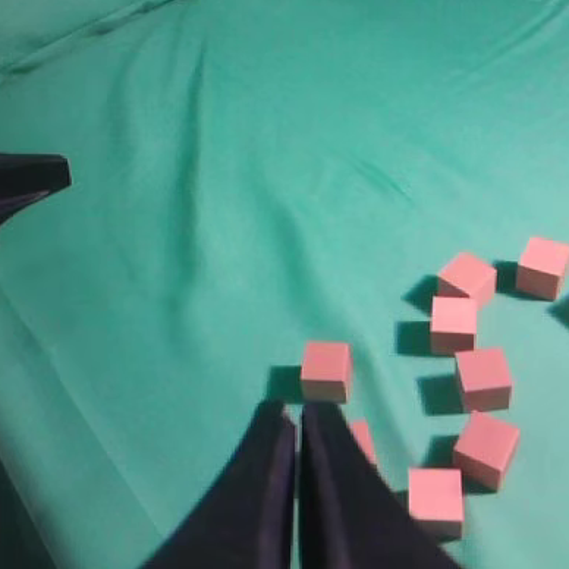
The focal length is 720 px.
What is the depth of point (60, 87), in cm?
83.4
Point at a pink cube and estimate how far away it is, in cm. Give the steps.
Location: (486, 448)
Endpoints: (472, 479), (497, 419)
Apparent size = √((497 − 472)² + (479 − 419)²) = 65 px
Real size ≈ 3.9 cm
Depth = focal length × real size ÷ apparent size = 720 × 3.9 ÷ 65 = 43.2 cm
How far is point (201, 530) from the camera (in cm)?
7.9
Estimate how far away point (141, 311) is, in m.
0.575
